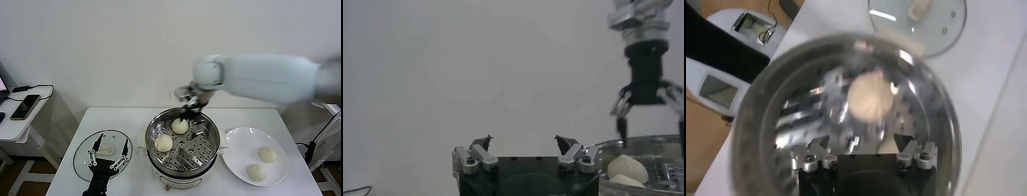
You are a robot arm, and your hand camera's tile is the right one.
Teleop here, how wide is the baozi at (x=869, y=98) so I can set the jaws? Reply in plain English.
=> To fit around the baozi at (x=869, y=98), the fingers should spread 7.2 centimetres.
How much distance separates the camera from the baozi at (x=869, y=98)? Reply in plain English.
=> The camera sees the baozi at (x=869, y=98) at a depth of 26.6 centimetres.
